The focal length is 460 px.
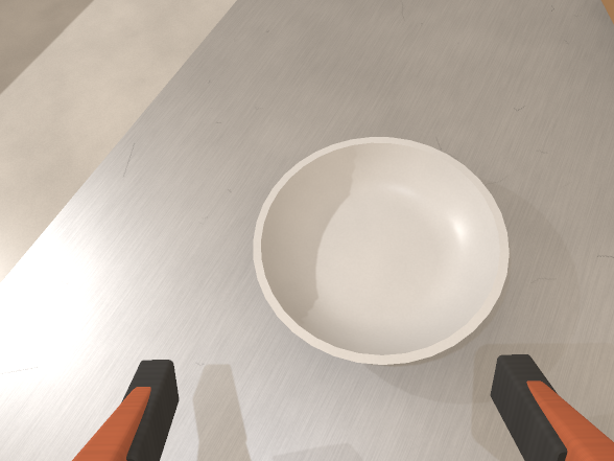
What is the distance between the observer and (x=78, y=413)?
16.7cm

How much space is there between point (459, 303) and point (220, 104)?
148mm

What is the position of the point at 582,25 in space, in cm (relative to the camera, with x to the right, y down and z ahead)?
(13.4, -10.0, 22.6)

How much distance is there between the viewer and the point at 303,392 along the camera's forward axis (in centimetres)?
16.2

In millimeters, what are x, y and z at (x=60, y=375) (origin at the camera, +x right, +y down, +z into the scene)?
(-94, 55, 174)

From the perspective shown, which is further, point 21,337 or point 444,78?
point 444,78

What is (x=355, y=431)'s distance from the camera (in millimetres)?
154

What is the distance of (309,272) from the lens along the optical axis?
6.99 inches

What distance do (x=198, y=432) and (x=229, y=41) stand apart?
19.6 cm

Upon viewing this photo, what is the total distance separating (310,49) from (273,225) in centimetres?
11.2

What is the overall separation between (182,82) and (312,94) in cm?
7.1

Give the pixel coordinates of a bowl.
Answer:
[380, 250]

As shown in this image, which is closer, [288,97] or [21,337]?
[21,337]

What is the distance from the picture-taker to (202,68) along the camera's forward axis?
0.24m

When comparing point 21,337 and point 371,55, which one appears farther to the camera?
point 371,55

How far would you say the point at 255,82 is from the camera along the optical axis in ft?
0.77

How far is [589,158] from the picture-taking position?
192 mm

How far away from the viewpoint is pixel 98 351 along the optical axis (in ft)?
0.58
